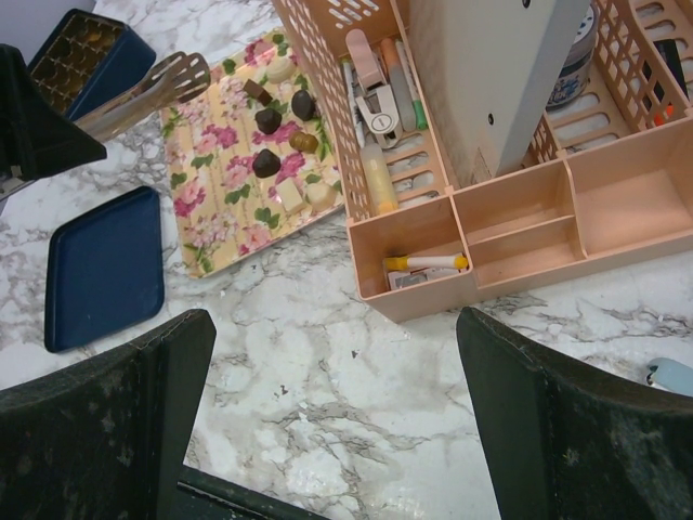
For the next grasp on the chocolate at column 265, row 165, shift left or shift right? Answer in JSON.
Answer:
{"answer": "left"}
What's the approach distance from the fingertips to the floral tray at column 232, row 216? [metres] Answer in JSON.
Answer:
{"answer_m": 0.281}
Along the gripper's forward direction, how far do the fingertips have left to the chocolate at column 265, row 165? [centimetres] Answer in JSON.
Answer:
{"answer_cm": 31.3}
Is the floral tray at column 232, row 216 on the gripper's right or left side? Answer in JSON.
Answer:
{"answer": "left"}
